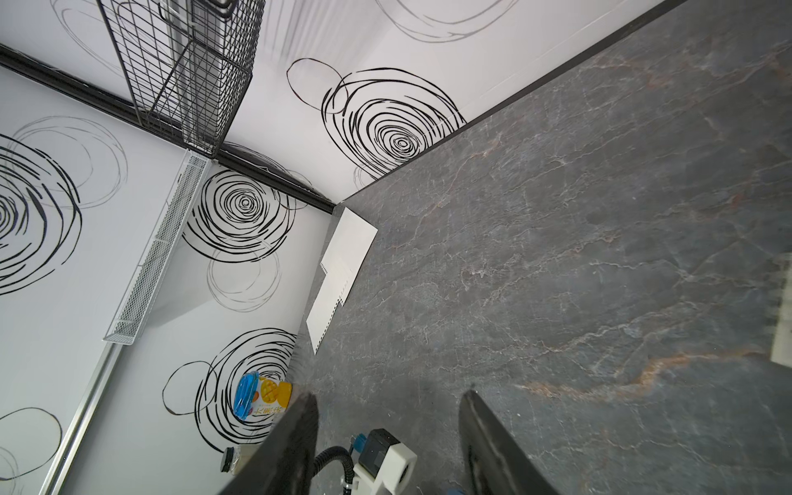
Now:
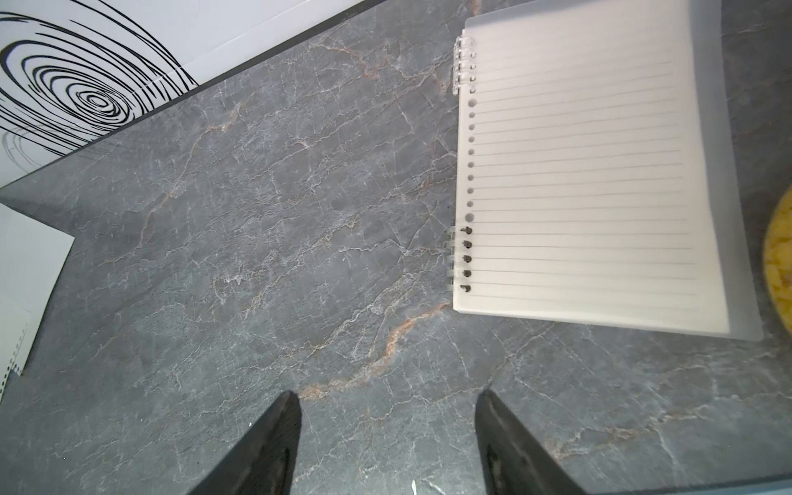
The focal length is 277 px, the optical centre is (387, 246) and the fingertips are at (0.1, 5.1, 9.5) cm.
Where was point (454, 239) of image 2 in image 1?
[786, 271]
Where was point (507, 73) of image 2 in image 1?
out of view
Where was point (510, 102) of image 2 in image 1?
out of view
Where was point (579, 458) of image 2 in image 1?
out of view
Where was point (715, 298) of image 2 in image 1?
out of view
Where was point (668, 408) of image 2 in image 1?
out of view
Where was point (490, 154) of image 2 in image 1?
out of view
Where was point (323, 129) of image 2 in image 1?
[586, 146]
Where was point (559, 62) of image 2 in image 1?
out of view
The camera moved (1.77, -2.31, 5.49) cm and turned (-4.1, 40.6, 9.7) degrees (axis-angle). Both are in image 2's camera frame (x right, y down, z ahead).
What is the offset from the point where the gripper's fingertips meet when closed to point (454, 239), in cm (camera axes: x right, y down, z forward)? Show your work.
In image 1: (786, 271)
Lens distortion: small, but non-square pixels can throw off triangulation
Estimated depth ≈ 20.1 cm
Right of the camera = (x − centre x) × depth ÷ focal length = (454 − 387) × 20.1 ÷ 277 = 4.9 cm
Down from the camera = (y − centre y) × depth ÷ focal length = (239 − 246) × 20.1 ÷ 277 = -0.5 cm
Offset = (right, down, depth) − fingertips = (4.9, -0.5, 20.1) − (0.1, 5.1, 9.5) = (4.8, -5.6, 10.6) cm
If I closed now, would that point be between the fingertips? no
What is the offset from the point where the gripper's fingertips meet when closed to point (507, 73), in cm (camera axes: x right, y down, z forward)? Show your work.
In image 1: out of view, so can't triangulate
Estimated depth ≈ 20.8 cm
Right of the camera ≈ 9.1 cm
Down from the camera ≈ -12.1 cm
Offset = (right, down, depth) − fingertips = (9.1, -12.1, 20.8) − (0.1, 5.1, 9.5) = (9.0, -17.2, 11.3) cm
If I closed now, would that point be between the fingertips? no
